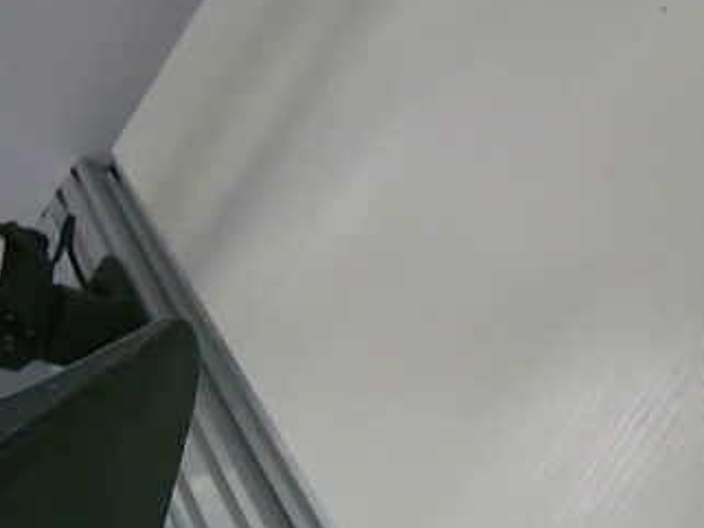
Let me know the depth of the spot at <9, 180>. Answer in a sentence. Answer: From the lens, the spot at <9, 180> is about 0.962 m away.
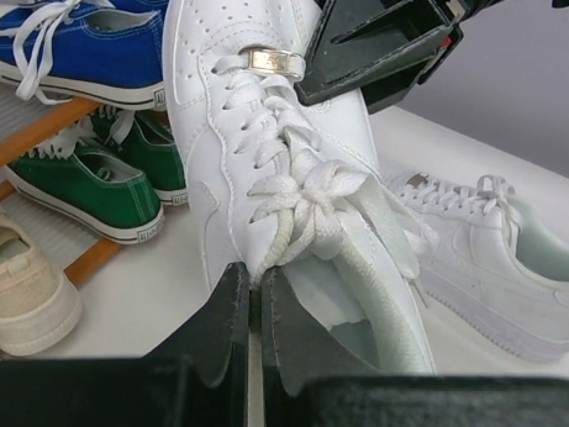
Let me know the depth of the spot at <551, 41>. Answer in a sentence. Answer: From the lens, the spot at <551, 41> is about 0.612 m away.
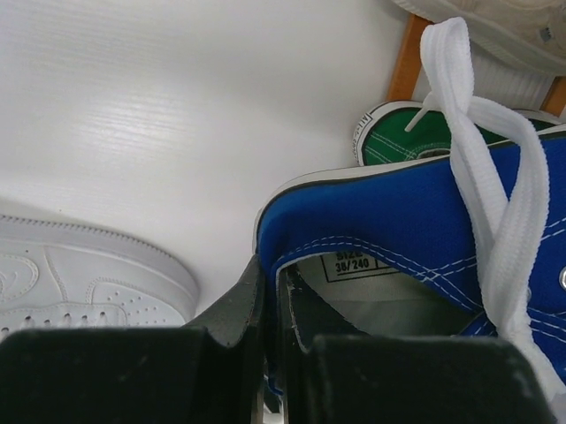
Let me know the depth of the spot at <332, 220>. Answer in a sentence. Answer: From the lens, the spot at <332, 220> is about 0.124 m away.
